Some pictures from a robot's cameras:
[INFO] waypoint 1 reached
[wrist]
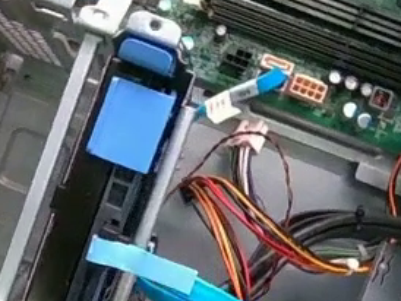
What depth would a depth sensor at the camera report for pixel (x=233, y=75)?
33.0 cm
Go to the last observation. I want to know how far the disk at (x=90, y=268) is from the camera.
18.7 cm
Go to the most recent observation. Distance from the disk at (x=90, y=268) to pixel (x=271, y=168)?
17.6 cm
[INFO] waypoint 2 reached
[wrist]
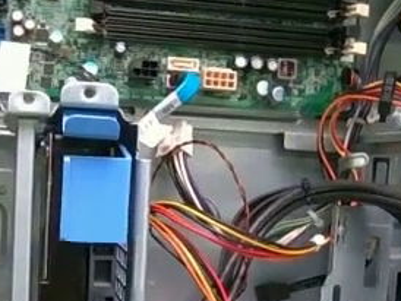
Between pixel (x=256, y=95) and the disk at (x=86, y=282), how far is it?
18.9 cm
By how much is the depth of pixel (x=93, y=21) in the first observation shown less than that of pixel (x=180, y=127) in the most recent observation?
14.1 cm
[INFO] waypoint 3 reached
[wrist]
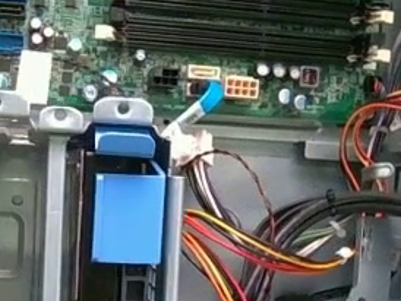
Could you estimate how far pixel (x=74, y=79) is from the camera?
30.0 cm
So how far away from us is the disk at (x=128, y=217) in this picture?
16.7 cm
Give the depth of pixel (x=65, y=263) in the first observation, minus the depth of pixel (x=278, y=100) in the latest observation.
-14.0 cm
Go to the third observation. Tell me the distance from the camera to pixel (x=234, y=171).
33.6 cm
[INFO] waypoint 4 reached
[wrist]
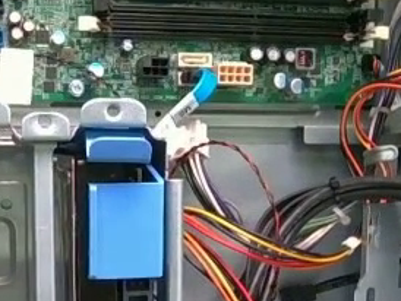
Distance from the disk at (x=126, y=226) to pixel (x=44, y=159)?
2.8 cm
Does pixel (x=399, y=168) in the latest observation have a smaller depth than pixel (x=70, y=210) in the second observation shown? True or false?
false
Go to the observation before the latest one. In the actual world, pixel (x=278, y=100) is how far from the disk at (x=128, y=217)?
17.7 cm
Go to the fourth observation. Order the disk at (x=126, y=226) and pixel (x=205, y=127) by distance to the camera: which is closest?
the disk at (x=126, y=226)
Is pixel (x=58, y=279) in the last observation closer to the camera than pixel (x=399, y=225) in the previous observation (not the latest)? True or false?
true
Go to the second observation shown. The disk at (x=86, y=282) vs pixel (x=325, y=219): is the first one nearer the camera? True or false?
true
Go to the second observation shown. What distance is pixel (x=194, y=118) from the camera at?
33.7 cm
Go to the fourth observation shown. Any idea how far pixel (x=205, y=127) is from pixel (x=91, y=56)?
7.1 cm
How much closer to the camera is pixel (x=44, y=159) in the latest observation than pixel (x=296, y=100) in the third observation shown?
17.8 cm
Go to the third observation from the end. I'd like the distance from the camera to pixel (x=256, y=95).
33.7 cm
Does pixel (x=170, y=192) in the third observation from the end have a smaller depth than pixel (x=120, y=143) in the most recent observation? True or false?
false
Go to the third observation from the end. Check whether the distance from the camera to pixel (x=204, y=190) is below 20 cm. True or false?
false
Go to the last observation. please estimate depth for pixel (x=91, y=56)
28.8 cm
